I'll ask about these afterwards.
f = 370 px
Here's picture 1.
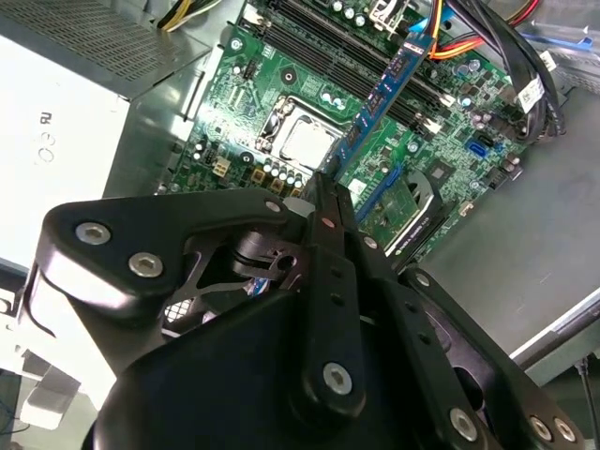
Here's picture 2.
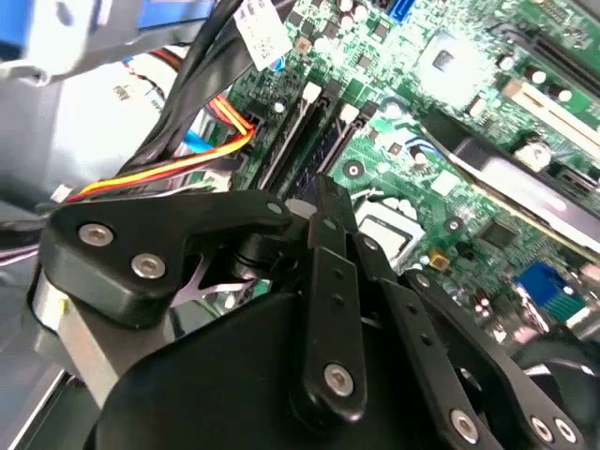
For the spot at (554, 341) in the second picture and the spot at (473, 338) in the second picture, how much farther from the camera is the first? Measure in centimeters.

9.8

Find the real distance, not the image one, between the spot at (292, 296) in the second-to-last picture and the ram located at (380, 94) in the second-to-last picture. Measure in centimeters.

11.4

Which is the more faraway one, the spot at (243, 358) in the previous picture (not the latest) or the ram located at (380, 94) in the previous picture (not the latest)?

ram located at (380, 94) in the previous picture (not the latest)

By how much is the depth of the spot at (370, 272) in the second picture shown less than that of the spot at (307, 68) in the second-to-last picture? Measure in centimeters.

16.0

